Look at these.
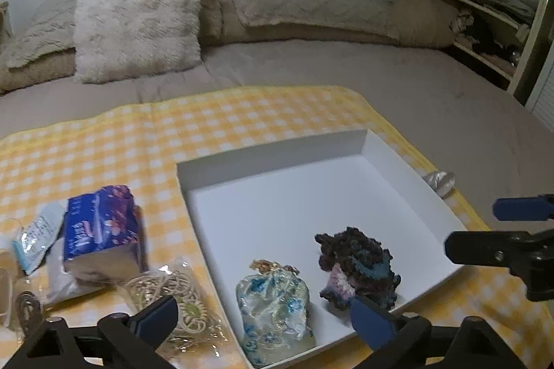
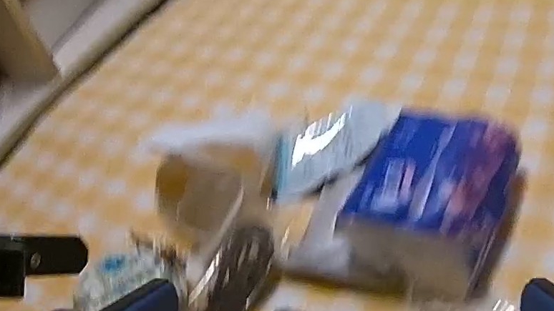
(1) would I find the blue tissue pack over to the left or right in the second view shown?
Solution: right
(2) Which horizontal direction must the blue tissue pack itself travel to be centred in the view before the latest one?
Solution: right
